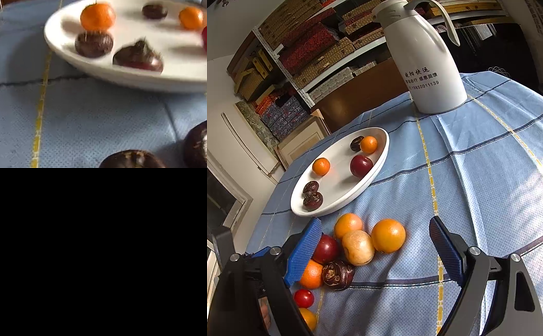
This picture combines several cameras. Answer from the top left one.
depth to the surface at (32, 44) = 26.9 cm.
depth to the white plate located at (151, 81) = 14.1 cm.
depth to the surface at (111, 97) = 17.5 cm.
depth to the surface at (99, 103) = 17.1 cm.
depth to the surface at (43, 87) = 19.2 cm.
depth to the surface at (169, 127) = 14.8 cm.
